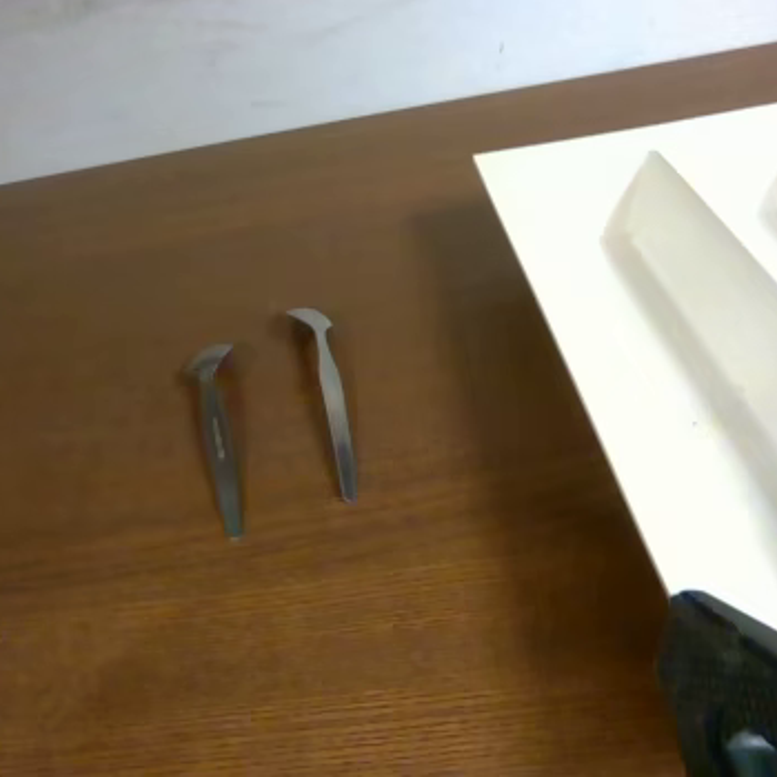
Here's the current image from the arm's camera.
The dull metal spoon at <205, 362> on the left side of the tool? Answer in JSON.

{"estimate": true}

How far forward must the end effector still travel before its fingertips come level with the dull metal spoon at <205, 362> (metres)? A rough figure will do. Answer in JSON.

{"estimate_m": 0.27}

